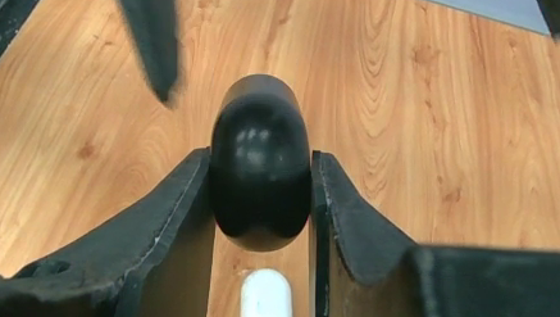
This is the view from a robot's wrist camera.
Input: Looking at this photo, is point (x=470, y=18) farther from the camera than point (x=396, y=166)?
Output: Yes.
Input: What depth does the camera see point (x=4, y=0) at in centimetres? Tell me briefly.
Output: From the viewpoint of this photo, point (x=4, y=0) is 57 centimeters away.
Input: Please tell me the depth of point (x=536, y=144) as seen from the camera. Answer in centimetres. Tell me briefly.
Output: The distance from the camera to point (x=536, y=144) is 62 centimeters.
